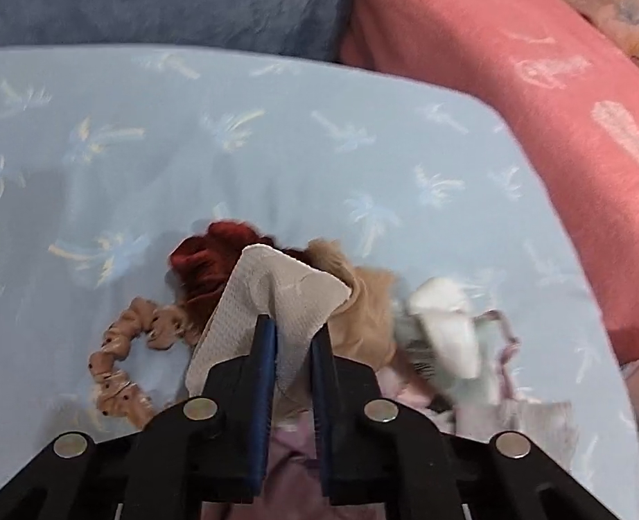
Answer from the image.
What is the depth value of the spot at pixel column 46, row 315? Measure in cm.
~18.8 centimeters
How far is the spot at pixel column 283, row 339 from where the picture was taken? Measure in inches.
~4.8 inches
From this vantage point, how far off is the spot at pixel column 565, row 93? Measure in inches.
~17.0 inches
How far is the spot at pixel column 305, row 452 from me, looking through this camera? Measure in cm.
~17.9 centimeters
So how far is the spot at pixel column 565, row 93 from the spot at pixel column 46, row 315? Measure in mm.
~559 millimeters
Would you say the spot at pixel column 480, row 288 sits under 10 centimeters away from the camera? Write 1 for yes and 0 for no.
0
